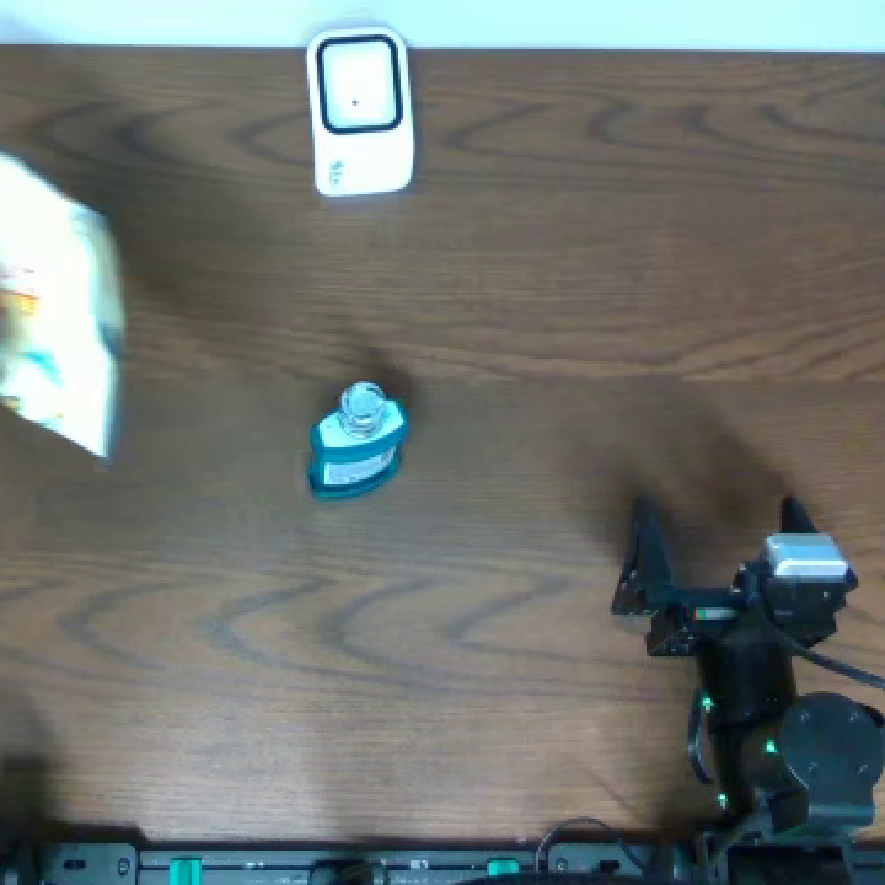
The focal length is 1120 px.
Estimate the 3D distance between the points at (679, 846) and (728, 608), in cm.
15.7
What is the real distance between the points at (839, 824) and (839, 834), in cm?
4.1
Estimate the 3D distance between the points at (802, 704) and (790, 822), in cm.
6.5
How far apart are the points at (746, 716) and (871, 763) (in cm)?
9.1
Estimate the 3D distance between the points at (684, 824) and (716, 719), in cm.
8.8
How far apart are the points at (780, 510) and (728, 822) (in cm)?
21.0
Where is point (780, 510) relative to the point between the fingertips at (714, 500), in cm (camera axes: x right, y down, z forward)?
4.7, 0.7, 0.4
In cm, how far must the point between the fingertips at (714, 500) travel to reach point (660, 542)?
6.8
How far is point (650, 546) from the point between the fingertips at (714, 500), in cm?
7.6
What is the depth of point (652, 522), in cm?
73.8
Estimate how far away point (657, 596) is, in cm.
69.9
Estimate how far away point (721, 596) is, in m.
0.698
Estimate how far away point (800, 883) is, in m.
0.632
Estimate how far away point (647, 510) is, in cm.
74.6
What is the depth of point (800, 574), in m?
0.759
